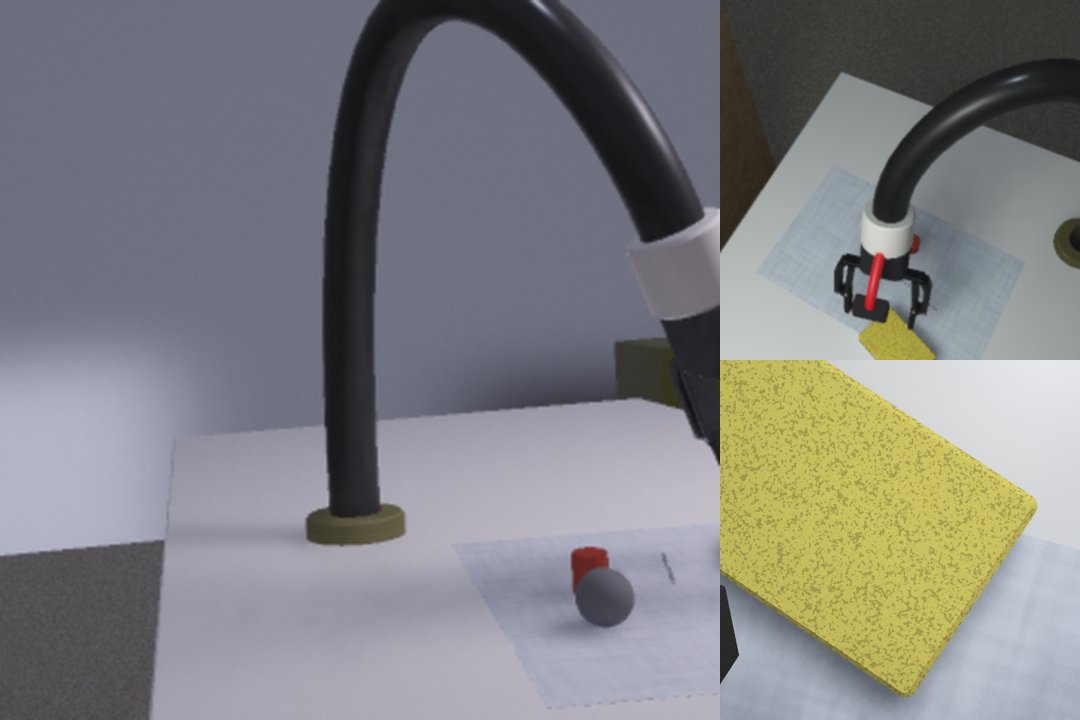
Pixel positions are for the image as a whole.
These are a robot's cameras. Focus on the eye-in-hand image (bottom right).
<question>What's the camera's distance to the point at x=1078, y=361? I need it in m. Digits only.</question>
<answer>0.15</answer>
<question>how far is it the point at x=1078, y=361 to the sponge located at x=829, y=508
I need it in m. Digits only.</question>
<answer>0.10</answer>
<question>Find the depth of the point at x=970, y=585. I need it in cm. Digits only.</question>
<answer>13</answer>
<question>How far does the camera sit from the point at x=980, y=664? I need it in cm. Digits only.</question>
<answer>15</answer>
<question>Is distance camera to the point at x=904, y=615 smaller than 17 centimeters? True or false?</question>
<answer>true</answer>
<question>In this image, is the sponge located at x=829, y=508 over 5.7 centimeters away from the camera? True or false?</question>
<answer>true</answer>
